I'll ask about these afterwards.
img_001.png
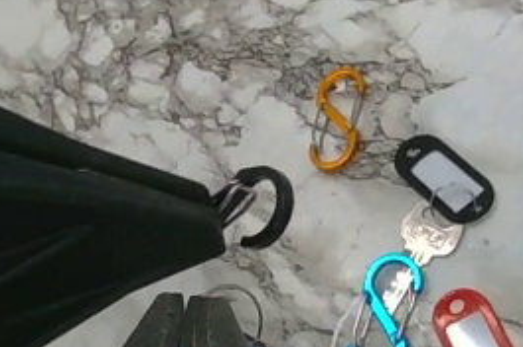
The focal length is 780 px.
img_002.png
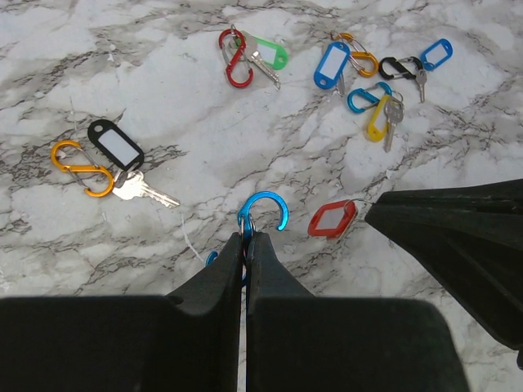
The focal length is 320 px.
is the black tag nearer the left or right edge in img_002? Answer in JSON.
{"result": "left"}
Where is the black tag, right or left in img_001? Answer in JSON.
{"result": "right"}
